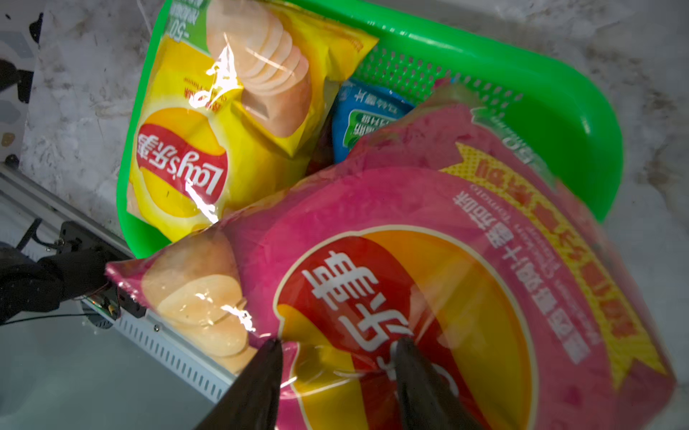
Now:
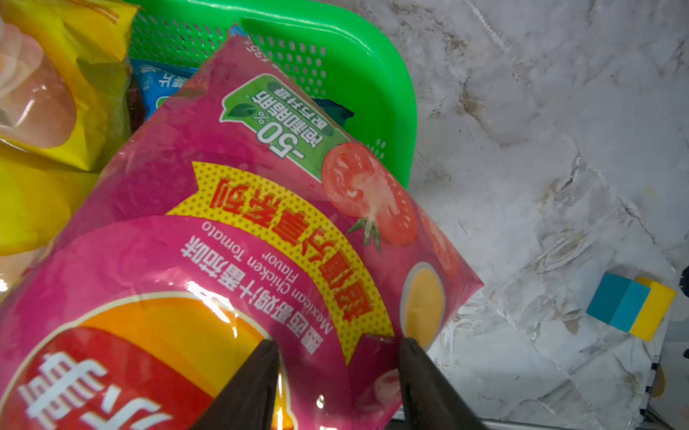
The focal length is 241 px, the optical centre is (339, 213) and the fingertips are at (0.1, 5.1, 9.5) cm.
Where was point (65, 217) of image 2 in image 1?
[271, 189]
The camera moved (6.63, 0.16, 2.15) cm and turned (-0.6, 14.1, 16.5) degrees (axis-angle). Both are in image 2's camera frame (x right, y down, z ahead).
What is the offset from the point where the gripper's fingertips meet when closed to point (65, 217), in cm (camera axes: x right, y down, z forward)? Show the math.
Match in image 1: (271, 189)
Lens distortion: small
Corrected for the turn = (271, 189) rotated by (0.6, -14.1, -16.5) degrees = (196, 215)
Shift in x = 196 − 65 = 131 px
Pixels from centre = 196 − 339 = -143 px
Depth = (focal length × move right − pixels from centre × move ahead) / shift = (241 × 6.63 − (-143) × 2.15) / 131 = (1597.83 − (-307.45)) / 131 = 1905.28 / 131 = 14.5 cm
Right of the camera = (x − centre x) × depth / focal length = (65 − 339) × 14.5 / 241 = -16.5 cm
Down from the camera = (y − centre y) × depth / focal length = (217 − 213) × 14.5 / 241 = 0.2 cm
Offset = (right, down, depth) − fingertips = (-16.5, 0.2, 14.5) − (0.1, 5.1, 9.5) = (-16.6, -4.9, 5.0) cm
Would closing now pinch that exact spot? no
